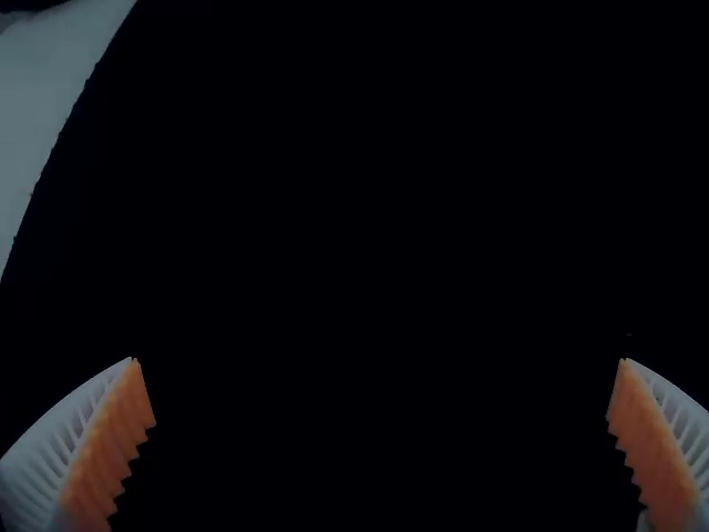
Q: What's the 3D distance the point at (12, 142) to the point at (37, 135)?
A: roughly 0.026 metres
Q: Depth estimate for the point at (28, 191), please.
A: roughly 0.342 metres
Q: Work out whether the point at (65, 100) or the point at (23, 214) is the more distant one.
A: the point at (65, 100)
